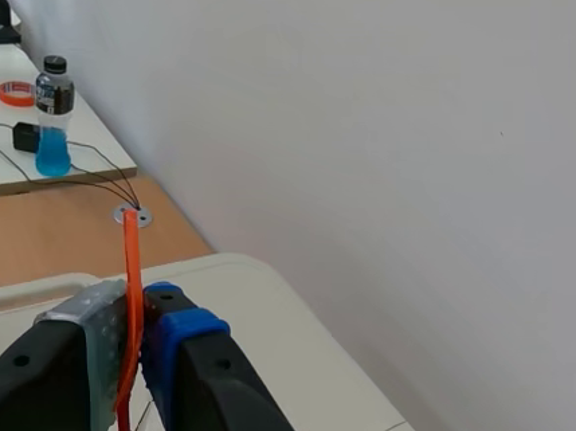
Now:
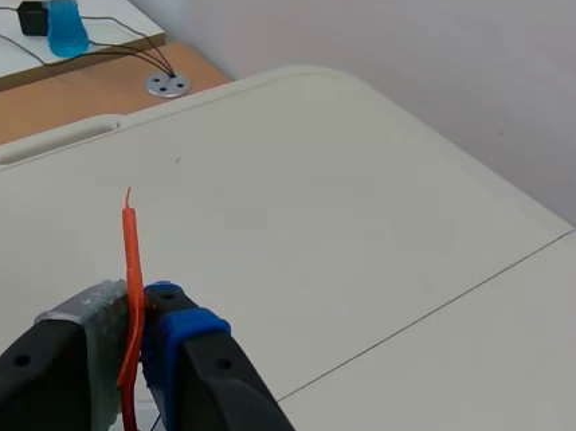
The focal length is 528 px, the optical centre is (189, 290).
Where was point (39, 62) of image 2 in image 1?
[24, 177]
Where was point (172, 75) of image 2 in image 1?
[137, 208]
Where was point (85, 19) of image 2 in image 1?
[70, 144]
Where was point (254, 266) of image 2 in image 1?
hidden
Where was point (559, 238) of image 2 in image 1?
[394, 426]
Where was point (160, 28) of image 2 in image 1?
[133, 162]
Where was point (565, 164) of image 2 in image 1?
[421, 355]
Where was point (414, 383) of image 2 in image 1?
out of view
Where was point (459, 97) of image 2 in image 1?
[354, 287]
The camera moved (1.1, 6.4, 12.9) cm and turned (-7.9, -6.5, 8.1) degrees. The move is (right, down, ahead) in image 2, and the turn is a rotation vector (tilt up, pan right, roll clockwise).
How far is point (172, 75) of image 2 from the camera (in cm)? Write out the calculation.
In image 1: (137, 208)
Lens distortion: small
Without the rotation = (137, 208) rotated by (7.9, 6.5, -8.1) degrees = (180, 136)
Shift in y = 136 - 75 = 61 px
Pixels from centre = 136 - 290 = -154 px
Depth = (focal length * move down - pixels from centre * move ahead) / shift = (528 * 6.4 - (-154) * 12.9) / 61 = (3379.2 - (-1986.6)) / 61 = 5365.8 / 61 = 88.0 cm
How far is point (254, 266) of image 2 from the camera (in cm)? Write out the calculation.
In image 1: hidden, so can't triangulate
Estimated depth ≈ 33.4 cm
